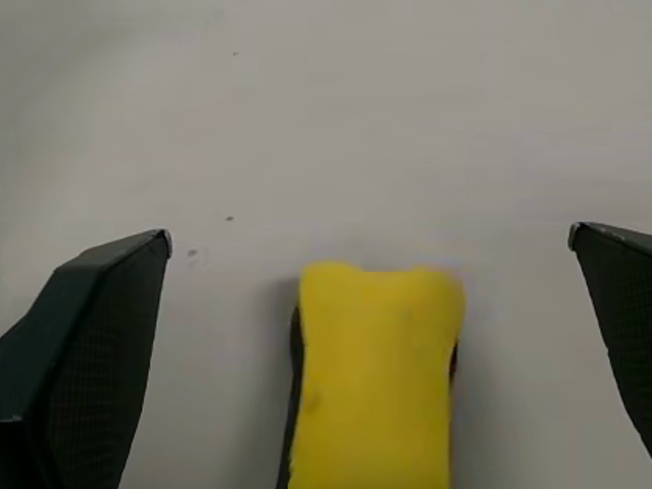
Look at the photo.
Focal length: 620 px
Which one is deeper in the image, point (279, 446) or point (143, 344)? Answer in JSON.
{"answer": "point (279, 446)"}
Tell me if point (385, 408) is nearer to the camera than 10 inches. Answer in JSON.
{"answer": true}
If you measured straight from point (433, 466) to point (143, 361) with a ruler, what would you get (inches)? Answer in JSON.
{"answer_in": 2.1}
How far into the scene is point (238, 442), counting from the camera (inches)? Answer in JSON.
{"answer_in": 4.8}
